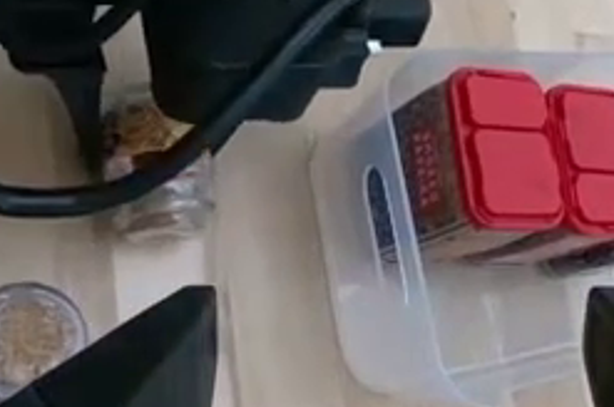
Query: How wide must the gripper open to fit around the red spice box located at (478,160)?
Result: 6.1 cm
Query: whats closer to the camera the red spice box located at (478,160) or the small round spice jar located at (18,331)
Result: the small round spice jar
